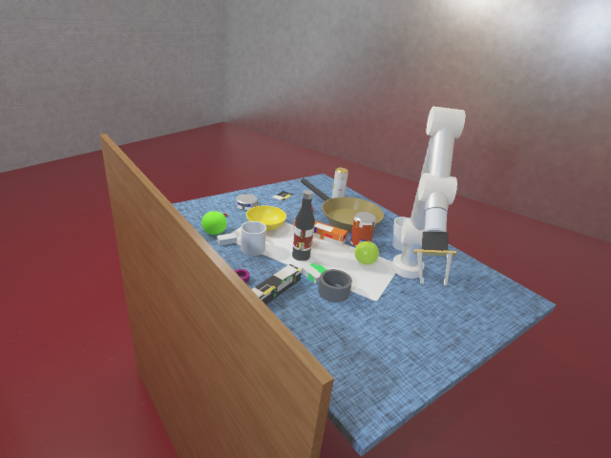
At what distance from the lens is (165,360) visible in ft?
4.266

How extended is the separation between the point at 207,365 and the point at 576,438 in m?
1.719

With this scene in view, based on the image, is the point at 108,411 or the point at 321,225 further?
the point at 108,411

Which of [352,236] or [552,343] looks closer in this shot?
[352,236]

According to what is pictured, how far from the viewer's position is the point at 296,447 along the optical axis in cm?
65.1

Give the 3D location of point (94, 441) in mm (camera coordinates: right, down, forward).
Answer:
(-802, 809, 1540)

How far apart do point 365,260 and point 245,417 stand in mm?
630

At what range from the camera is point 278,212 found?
1.509m

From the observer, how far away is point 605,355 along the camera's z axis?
7.267ft

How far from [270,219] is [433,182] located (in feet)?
2.174

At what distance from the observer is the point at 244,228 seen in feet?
4.345

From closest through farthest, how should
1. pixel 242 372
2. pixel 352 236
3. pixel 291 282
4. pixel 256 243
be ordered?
pixel 242 372 < pixel 291 282 < pixel 256 243 < pixel 352 236

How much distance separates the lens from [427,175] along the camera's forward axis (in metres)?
1.056

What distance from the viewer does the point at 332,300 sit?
3.732 ft

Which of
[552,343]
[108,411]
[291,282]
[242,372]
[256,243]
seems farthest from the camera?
[552,343]

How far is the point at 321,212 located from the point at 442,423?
1061 millimetres

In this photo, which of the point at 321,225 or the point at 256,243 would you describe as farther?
the point at 321,225

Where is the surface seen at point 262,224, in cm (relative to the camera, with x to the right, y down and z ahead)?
(-14.3, -1.4, 132.6)

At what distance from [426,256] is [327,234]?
35.0cm

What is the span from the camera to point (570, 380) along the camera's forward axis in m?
2.035

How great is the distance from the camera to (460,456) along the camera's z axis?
1627mm

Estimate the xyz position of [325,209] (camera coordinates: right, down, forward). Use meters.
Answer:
(0.077, -0.077, 1.583)

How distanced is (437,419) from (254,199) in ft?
4.063
